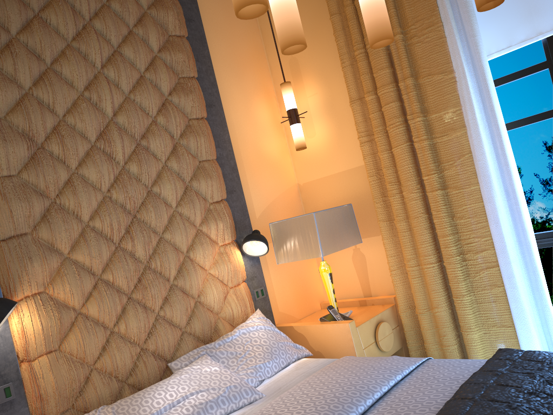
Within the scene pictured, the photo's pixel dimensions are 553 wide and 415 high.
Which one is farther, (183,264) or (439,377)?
(183,264)

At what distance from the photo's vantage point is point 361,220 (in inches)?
146

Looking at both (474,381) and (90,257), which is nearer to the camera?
(474,381)

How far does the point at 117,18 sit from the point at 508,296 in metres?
2.93

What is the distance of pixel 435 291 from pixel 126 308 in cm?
194

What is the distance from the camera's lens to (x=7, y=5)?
245 centimetres

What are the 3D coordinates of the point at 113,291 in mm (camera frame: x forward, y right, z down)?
(2590, -884, 400)

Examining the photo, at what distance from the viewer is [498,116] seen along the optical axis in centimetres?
287

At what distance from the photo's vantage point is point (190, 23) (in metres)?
3.43

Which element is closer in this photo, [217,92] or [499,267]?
[499,267]

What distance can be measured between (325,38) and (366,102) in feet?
2.25

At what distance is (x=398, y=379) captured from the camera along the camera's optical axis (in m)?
2.27

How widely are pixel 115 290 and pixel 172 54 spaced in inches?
63.3

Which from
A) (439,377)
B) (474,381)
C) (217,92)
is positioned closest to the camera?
(474,381)

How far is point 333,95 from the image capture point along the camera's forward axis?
3.70 meters

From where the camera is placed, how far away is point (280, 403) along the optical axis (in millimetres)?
2180

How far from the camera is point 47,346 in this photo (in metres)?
2.30

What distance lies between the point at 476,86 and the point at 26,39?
2566 millimetres

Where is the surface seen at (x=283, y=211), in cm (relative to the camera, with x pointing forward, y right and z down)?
(386, 5, -5)

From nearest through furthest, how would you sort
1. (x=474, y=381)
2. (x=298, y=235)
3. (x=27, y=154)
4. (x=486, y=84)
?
(x=474, y=381), (x=27, y=154), (x=486, y=84), (x=298, y=235)

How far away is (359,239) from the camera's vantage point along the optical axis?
136 inches

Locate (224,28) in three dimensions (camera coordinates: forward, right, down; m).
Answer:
(3.76, -0.41, -1.48)

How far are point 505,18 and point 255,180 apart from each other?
2.00m
